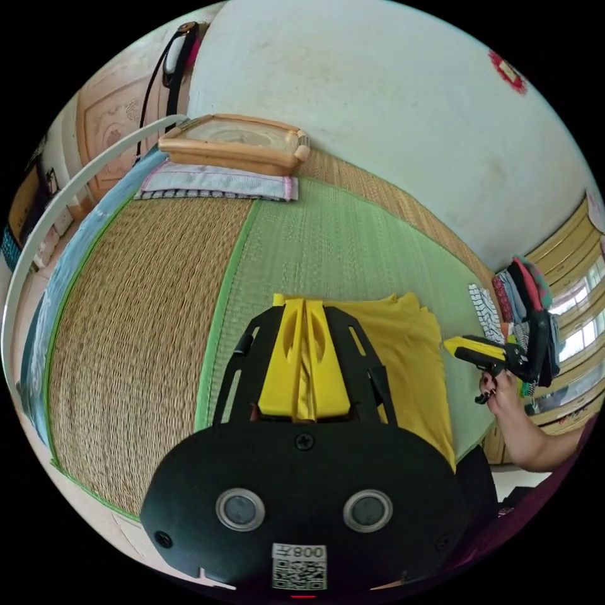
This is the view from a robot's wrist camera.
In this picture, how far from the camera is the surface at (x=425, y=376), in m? Estimated at 0.300 m.
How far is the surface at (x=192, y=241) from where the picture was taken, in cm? The camera is 25.7 cm from the surface at (x=192, y=241).
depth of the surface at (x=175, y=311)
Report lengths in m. Around 0.209 m.
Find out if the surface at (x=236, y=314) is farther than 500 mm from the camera no
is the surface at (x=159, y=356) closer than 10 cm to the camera no
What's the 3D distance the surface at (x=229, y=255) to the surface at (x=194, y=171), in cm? I'd say 26.9 cm.
